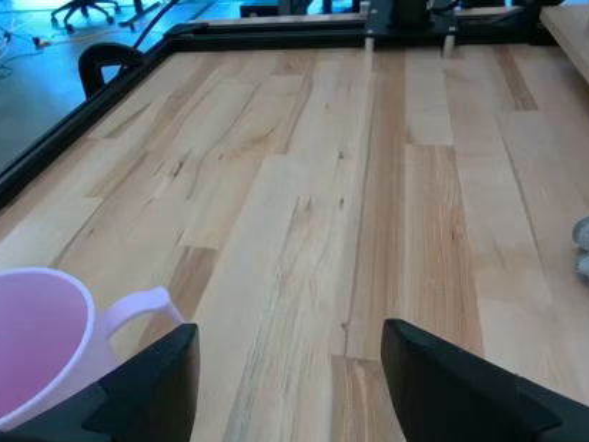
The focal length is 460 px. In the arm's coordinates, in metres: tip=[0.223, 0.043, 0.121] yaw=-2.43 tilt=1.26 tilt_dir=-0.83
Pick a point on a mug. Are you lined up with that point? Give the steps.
Mug: pixel (2, 348)
Where the gripper would land if it went straight down: below the image
Gap right in the image ≈ -0.132 m
Gap up in the image ≈ 0.070 m
Image right, in the arm's axes = (cos(yaw), sin(yaw)) = (cos(-2.43), sin(-2.43)) = (-0.757, -0.653)
Image up, in the arm's axes = (-sin(yaw), cos(yaw)) = (0.653, -0.757)
Move = gap right × image right + gap up × image up = -0.132 × (-0.757, -0.653) + 0.070 × (0.653, -0.757) = (0.146, 0.033) m
New position = tip + move = (0.223, 0.043) + (0.146, 0.033) = (0.369, 0.076) m
Distance to move = √(0.146² + 0.033²) = 0.150 m
Lined up (within 0.02 m)? 0.150 ≥ 0.02, so no
